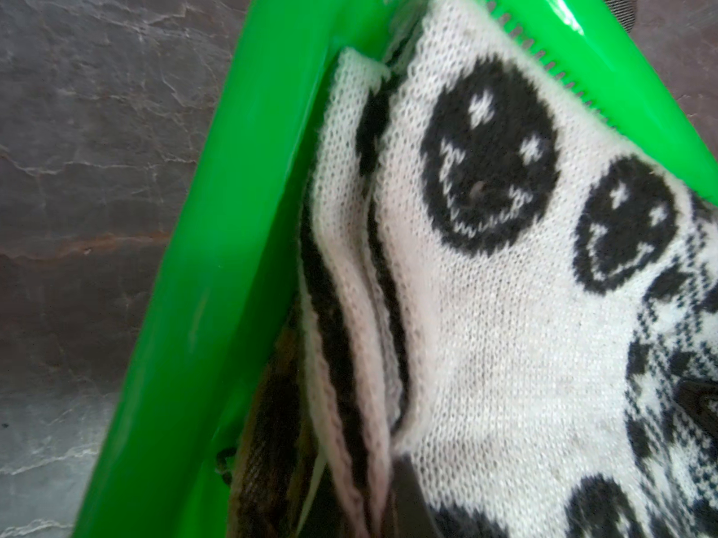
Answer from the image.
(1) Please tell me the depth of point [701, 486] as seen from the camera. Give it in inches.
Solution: 7.4in
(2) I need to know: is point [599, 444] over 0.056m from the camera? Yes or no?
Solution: Yes
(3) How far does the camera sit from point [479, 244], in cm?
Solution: 9.7cm
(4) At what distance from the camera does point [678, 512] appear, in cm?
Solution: 17.2cm
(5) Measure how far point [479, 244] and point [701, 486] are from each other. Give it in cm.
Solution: 24.5cm
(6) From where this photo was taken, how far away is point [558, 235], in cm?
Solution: 10.9cm
